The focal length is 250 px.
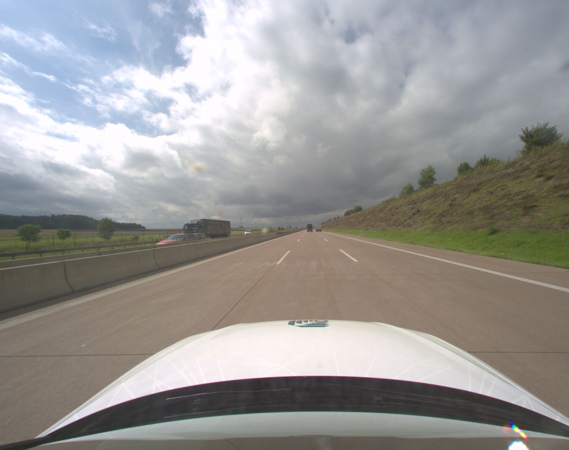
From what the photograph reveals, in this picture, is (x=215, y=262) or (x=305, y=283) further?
(x=215, y=262)

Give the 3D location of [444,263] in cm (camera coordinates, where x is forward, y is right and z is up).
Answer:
(959, 658, -154)

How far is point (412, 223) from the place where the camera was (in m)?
35.1

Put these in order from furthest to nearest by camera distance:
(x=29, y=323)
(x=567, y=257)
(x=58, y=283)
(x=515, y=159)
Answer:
(x=515, y=159) → (x=567, y=257) → (x=58, y=283) → (x=29, y=323)

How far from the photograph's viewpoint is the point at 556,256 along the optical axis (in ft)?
34.7

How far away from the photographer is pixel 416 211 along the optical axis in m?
38.8

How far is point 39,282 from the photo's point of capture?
19.9 ft

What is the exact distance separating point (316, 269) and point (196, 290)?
4.29 meters

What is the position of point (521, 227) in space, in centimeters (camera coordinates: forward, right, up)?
(1536, 1608, -19)

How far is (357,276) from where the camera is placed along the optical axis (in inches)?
292

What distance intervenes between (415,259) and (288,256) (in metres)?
6.31

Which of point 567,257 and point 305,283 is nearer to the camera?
point 305,283

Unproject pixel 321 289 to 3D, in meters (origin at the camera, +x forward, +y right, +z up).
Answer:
(6.04, 0.94, -1.57)

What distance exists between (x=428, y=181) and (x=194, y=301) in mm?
68141

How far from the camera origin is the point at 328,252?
49.8ft

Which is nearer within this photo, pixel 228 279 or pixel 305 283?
pixel 305 283

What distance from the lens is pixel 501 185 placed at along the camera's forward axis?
2428cm

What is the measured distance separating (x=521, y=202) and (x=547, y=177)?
3.55 meters

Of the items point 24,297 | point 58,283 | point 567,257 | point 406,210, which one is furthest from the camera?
point 406,210

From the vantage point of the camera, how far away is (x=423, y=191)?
175 ft

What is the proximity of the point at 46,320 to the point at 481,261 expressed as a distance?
13.6 meters

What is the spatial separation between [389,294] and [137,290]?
6252 mm

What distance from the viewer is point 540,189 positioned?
18204 mm
